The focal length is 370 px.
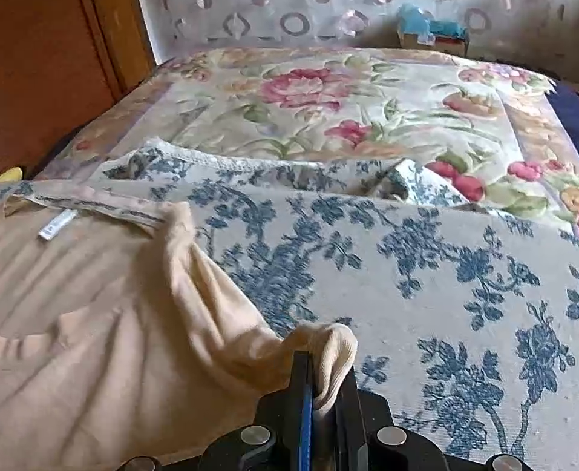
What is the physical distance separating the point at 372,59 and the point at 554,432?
119.5cm

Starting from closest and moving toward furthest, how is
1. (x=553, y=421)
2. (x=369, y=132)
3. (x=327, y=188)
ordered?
(x=553, y=421) → (x=327, y=188) → (x=369, y=132)

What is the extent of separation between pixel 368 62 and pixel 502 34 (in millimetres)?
924

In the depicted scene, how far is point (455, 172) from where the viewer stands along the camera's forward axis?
2.071 feet

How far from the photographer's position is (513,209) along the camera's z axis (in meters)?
0.546

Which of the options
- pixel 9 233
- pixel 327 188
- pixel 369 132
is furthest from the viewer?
pixel 369 132

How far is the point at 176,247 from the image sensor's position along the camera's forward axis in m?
0.186

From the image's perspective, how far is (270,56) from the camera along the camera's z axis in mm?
1209

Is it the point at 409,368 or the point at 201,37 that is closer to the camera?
the point at 409,368

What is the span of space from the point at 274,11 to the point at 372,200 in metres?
1.873

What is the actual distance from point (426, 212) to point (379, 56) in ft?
3.603

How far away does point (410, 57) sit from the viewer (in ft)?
3.551

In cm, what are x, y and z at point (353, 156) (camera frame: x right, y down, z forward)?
(12.0, -15.2, 69.9)

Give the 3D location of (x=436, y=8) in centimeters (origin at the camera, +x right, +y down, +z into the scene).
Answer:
(66.3, -110.0, 145.1)

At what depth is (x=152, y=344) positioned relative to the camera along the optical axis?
0.165 m

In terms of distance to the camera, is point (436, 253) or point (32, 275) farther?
point (32, 275)

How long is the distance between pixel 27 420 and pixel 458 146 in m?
0.781

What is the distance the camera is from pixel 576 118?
2.537 ft

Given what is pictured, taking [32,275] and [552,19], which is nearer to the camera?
[32,275]

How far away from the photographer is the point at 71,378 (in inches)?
6.18

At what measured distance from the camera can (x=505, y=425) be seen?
116 millimetres

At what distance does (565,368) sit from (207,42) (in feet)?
7.215

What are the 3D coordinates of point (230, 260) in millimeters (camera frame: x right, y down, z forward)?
(-30, 12, 191)
